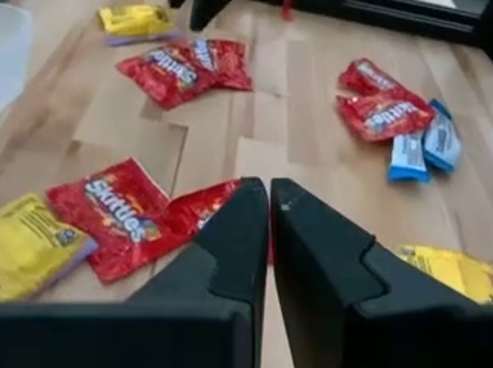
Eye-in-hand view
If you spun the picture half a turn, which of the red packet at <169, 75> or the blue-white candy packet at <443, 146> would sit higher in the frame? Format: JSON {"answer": "the blue-white candy packet"}
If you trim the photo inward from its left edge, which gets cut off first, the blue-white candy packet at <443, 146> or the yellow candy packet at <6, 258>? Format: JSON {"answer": "the yellow candy packet"}
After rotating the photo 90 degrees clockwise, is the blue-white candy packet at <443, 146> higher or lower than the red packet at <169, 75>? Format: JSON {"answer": "lower"}
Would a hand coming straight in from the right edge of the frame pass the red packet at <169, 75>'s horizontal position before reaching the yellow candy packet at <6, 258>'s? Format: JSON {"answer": "yes"}
